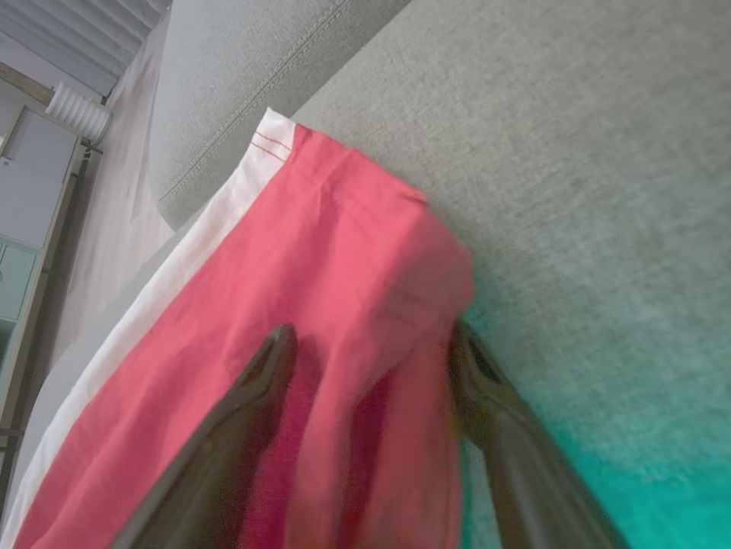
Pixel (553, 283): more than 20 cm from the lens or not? no
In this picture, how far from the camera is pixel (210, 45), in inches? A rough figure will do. I'd estimate 17 in.
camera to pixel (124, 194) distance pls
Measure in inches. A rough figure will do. Looks like 75 in.
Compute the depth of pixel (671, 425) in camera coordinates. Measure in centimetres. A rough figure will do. About 6 cm.
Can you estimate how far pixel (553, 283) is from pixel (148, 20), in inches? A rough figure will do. Close to 157 in.
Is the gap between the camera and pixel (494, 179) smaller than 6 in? yes
